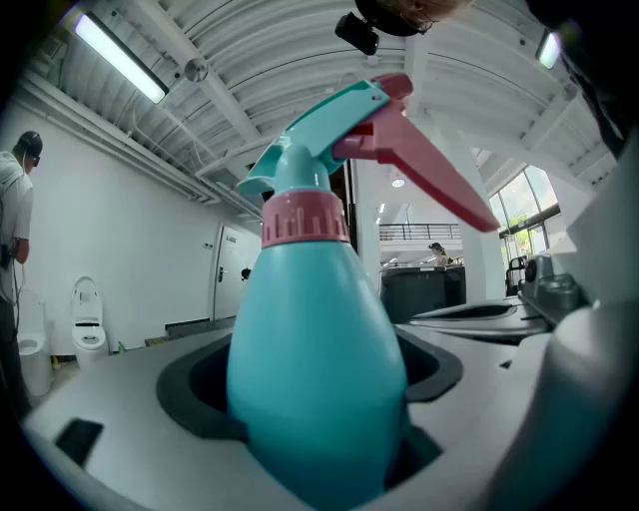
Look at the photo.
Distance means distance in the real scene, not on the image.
<question>Please give distance of the spot at pixel (449, 295) from the spot at pixel (182, 285). No need to be exact. Write numbers in words.</question>
<answer>three hundred fifty-eight centimetres</answer>
<question>Is the spot at pixel (364, 201) more distant from the camera than 300 centimetres?</question>
<answer>no</answer>
<question>How much distance lies between the spot at pixel (239, 210) and the spot at pixel (205, 253), point to point? No need to be exact. Write numbers in words.</question>
<answer>one hundred thirty-two centimetres</answer>
<question>Kindly provide the distance between the spot at pixel (242, 218) and the spot at pixel (441, 225). No need to be exact. Write numbers in words.</question>
<answer>eight hundred twenty-four centimetres</answer>
<question>Compute the depth of the spot at pixel (449, 295) in camera coordinates. No need to be exact. Write numbers in words.</question>
<answer>one hundred ten centimetres</answer>
<question>Check: the spot at pixel (242, 218) nearer than 200 centimetres to camera?</question>
<answer>no</answer>
